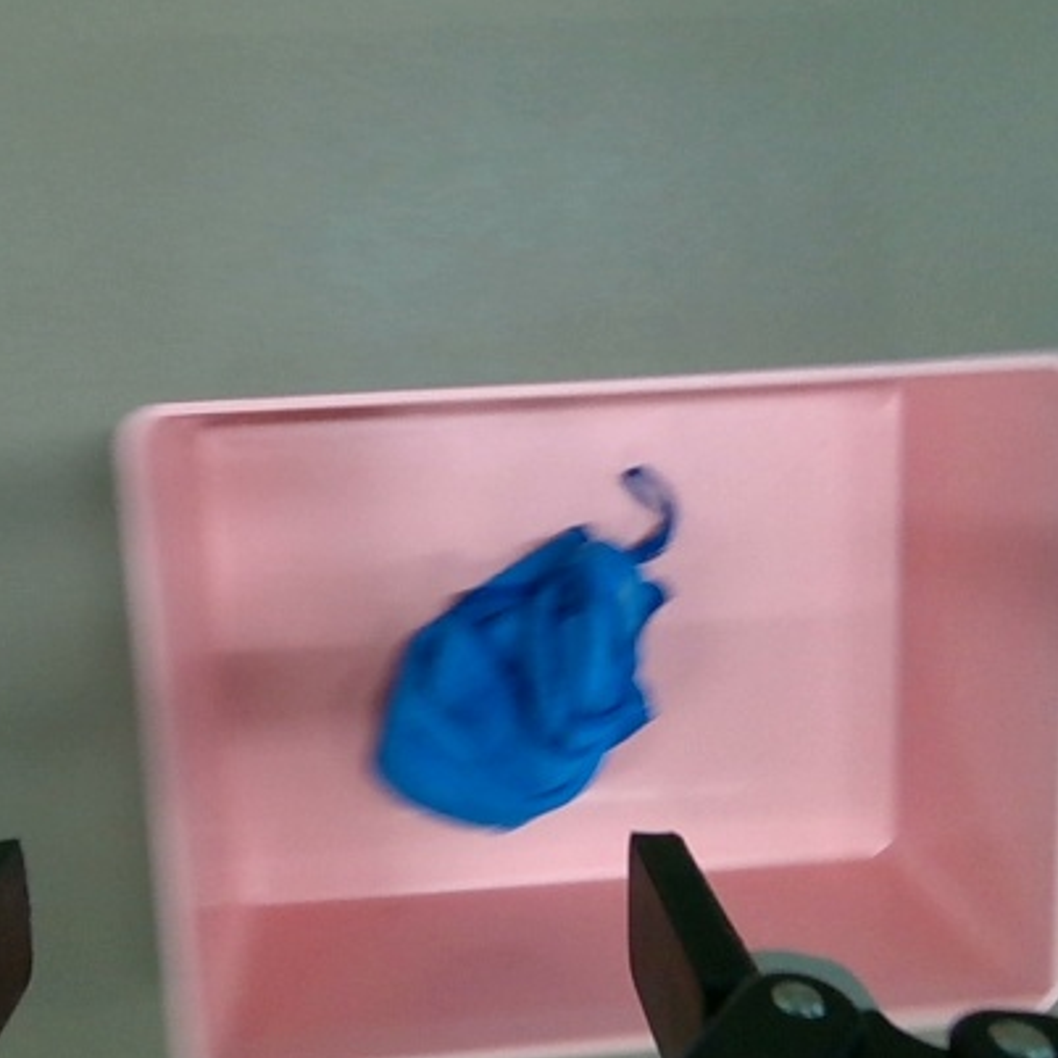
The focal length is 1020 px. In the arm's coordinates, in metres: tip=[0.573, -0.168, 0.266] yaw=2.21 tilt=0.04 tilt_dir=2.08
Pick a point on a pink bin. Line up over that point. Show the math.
Pink bin: pixel (859, 661)
Spot straight below the gripper: (339, 548)
Offset right in the picture: about 0.228 m
Offset up in the picture: about -0.056 m
Picture right, in the arm's axes = (cos(yaw), sin(yaw)) = (cos(2.21), sin(2.21)) = (-0.597, 0.803)
Picture up, in the arm's axes = (-sin(yaw), cos(yaw)) = (-0.803, -0.597)
Move = offset right * picture right + offset up * picture up = 0.228 * (-0.597, 0.803) + (-0.056) * (-0.803, -0.597) = (-0.091, 0.217) m
New position = tip + move = (0.573, -0.168) + (-0.091, 0.217) = (0.482, 0.049) m
Length of the move = sqrt((-0.091)^2 + 0.217^2) = 0.235 m
Lined up to begin with (within 0.02 m)? 0.235 >= 0.02, so no
